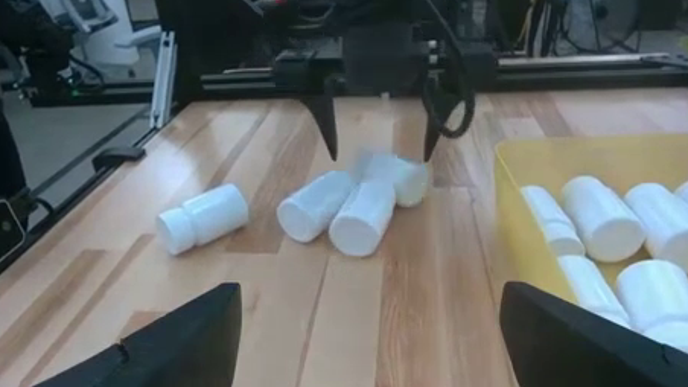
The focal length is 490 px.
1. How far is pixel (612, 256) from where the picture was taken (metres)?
Estimated at 0.356 m.
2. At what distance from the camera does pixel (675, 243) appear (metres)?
0.336 m, roughly.
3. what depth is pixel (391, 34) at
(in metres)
Roughly 0.344 m.
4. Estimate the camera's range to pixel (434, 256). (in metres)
0.387 m, roughly.
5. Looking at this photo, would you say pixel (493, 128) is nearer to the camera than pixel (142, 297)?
No
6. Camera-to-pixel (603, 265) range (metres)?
Depth: 0.363 m.
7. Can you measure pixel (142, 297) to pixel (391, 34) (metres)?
Just about 0.262 m.
